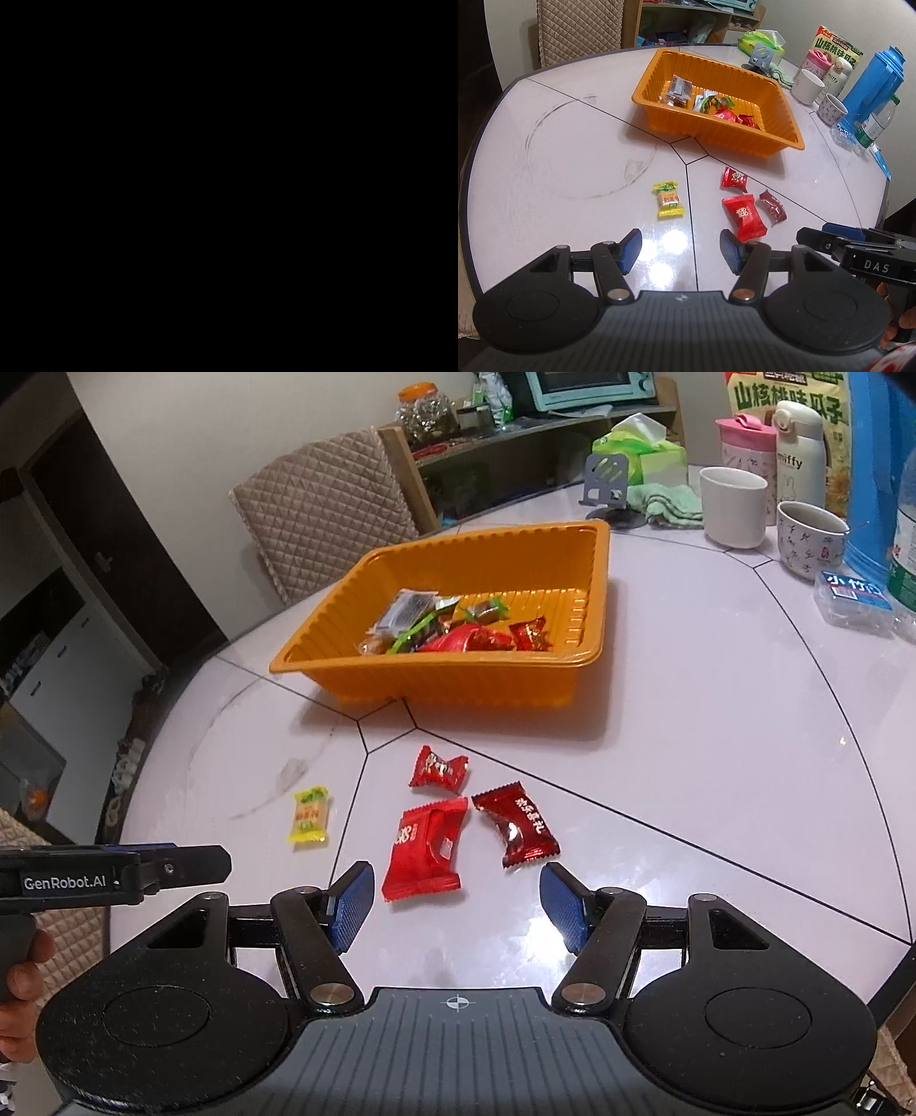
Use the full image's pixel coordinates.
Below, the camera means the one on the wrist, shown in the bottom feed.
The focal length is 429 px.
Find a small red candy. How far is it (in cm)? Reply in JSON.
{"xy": [437, 768], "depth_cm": 28.1}
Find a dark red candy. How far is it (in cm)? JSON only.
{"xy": [515, 824], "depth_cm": 24.7}
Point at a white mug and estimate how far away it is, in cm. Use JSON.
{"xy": [733, 506], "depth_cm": 32.5}
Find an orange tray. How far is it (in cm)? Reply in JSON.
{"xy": [452, 692], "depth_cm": 32.7}
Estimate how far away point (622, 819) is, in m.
0.241
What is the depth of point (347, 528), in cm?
101.9
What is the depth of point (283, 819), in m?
0.324
